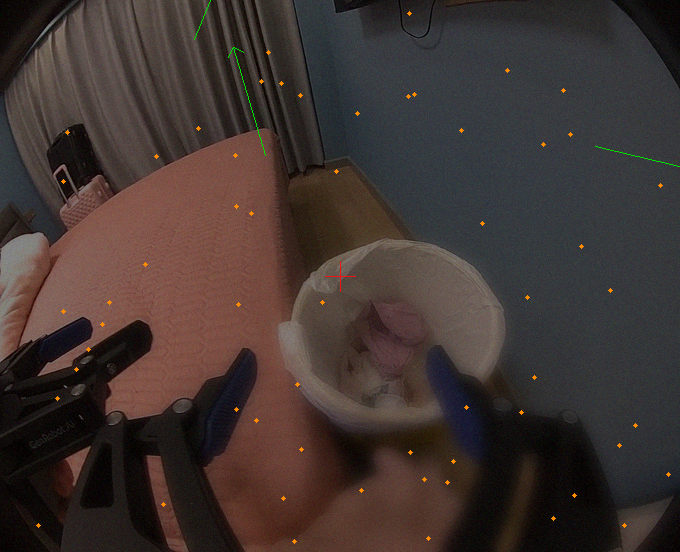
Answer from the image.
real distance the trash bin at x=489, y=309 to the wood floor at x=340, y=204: 124.4 cm
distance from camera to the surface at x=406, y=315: 40.4 cm
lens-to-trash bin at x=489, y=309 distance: 28.5 cm
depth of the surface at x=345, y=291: 38.6 cm
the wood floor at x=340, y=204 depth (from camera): 141.9 cm
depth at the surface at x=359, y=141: 132.8 cm
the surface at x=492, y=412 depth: 6.9 cm
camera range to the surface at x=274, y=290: 37.8 cm
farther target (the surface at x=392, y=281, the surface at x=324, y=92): the surface at x=324, y=92
